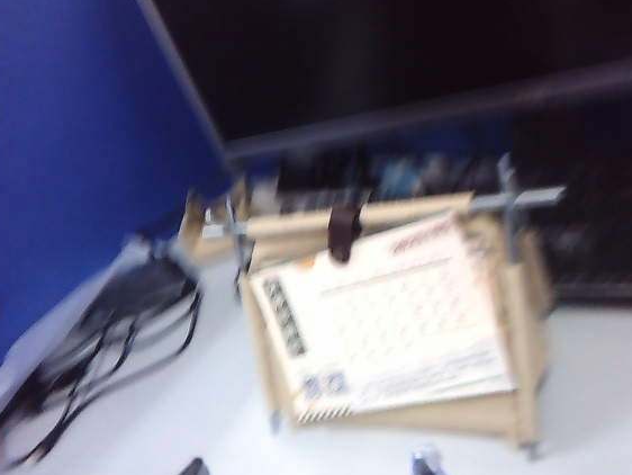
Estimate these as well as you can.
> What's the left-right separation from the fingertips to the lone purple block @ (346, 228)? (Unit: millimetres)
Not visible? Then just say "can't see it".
can't see it
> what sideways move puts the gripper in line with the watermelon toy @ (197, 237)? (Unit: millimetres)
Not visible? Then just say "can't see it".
can't see it
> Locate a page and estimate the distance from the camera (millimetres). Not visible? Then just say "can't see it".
(384, 323), 329 millimetres
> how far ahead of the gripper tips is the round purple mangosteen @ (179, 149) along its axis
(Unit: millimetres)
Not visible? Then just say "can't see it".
can't see it
